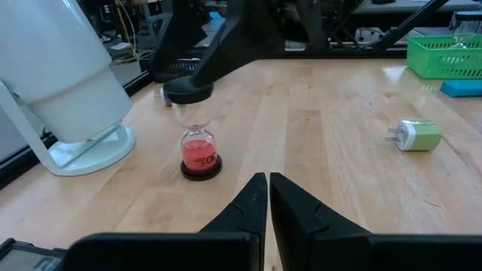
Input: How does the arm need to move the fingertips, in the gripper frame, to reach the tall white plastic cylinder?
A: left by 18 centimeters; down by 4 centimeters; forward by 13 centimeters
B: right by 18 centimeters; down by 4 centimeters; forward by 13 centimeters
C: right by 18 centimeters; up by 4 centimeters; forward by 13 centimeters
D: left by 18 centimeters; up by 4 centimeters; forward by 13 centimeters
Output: D
